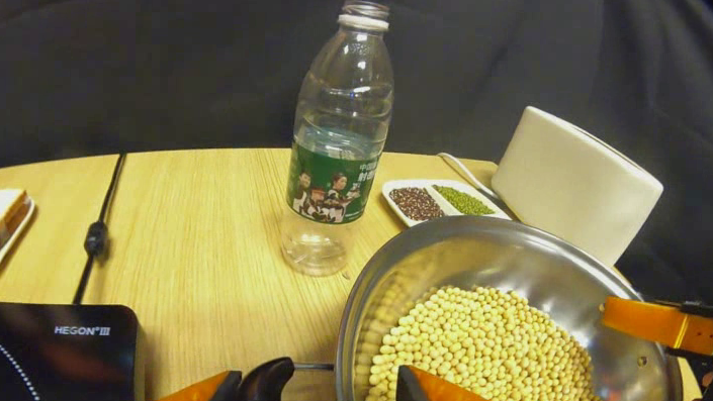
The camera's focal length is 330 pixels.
**What depth does the camera see the wooden table at (x=203, y=240) at, in meters? Tell me briefly.**
Depth: 0.259 metres.

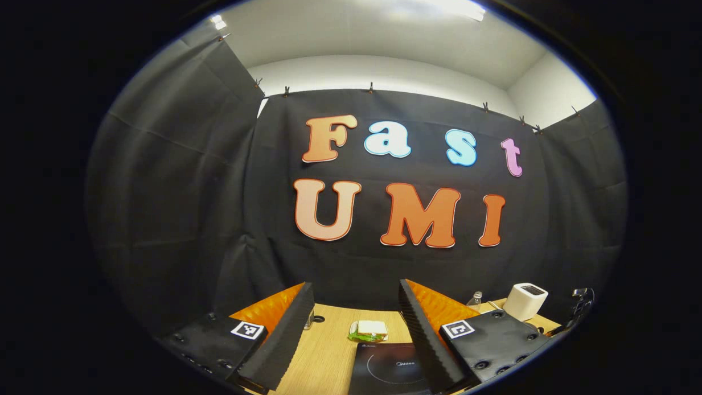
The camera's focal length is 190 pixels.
**What depth does the camera see the point at (x=417, y=102) at, in meters? Tell me briefly.**
Depth: 0.865 metres.

